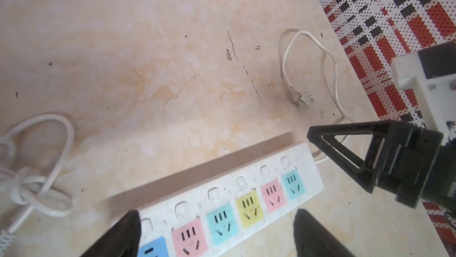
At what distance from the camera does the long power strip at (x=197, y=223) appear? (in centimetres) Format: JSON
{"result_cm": 21.3}
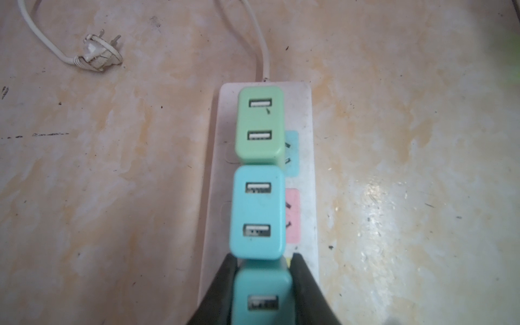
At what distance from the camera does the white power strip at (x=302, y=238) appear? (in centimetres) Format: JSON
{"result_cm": 12.2}
